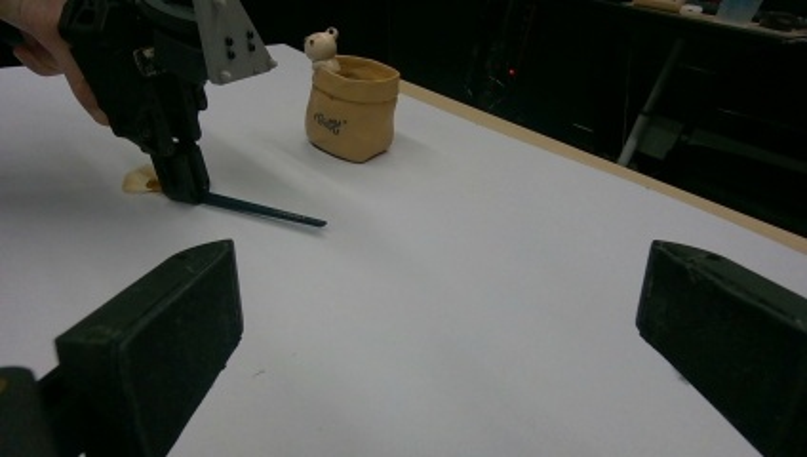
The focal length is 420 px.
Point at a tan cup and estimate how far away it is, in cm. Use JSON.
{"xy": [354, 94], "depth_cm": 34.6}
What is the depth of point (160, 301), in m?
0.062
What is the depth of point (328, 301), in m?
0.242
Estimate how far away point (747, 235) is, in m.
0.360
